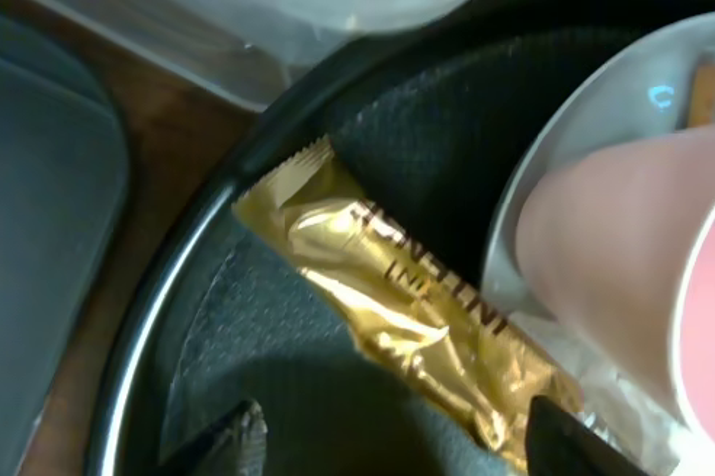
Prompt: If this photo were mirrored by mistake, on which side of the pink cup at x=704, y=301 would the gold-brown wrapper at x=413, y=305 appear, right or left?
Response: right

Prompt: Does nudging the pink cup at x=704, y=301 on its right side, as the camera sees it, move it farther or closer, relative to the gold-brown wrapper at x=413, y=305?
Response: closer

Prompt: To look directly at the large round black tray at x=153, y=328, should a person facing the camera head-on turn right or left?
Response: right

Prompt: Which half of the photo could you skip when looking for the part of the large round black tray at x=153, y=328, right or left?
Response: right

